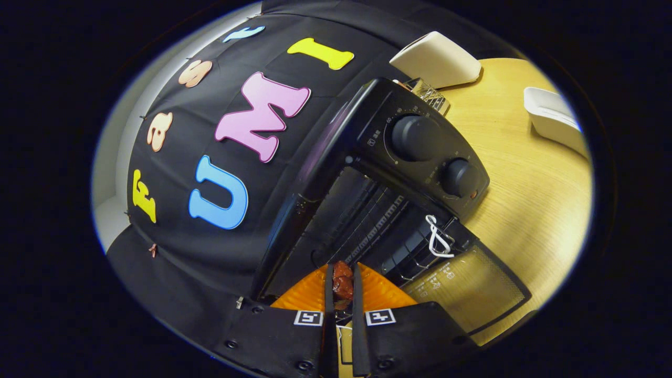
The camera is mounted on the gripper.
**Question:** Find the depth of the point at (x=243, y=278).
**Answer:** Roughly 707 mm from the viewpoint.

**Question:** Estimate the real-world distance between the point at (x=243, y=102) and the point at (x=259, y=292).
**Answer:** Best guess: 733 mm.

**Question:** Could you figure out which of the point at (x=279, y=188) and the point at (x=455, y=285) is farther away?
**Answer:** The point at (x=279, y=188).

**Question:** the camera and the point at (x=220, y=184) less than 300 mm apart?
**Answer:** No.

**Question:** What's the distance from my viewpoint to the point at (x=258, y=227)?
**Answer:** Depth: 674 mm.

**Question:** How far back is the point at (x=243, y=102) relative to the point at (x=259, y=292), as seen by the camera?
**Answer:** Close to 351 mm.

**Question:** What is the true 3D distance from the point at (x=243, y=278) to the point at (x=258, y=227)?
**Answer:** approx 384 mm

